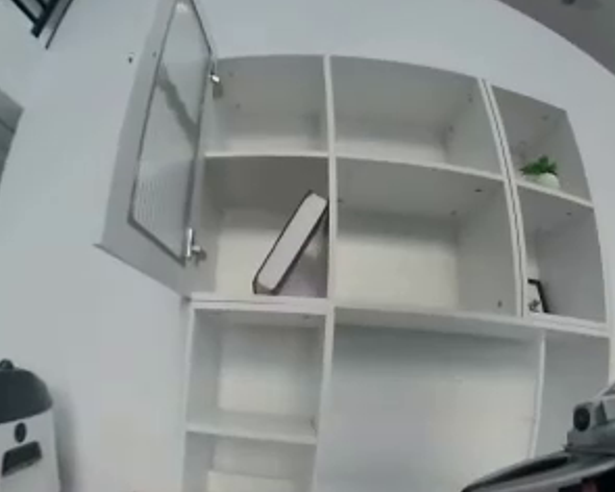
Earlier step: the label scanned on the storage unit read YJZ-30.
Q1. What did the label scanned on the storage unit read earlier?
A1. The label scanned on the storage unit read YJZ-30.

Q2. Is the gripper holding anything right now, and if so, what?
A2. Nothing that can be seen

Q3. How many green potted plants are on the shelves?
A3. One plant

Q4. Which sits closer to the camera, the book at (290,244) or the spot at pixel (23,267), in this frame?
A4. It's the book at (290,244).

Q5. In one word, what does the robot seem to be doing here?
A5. Tidying

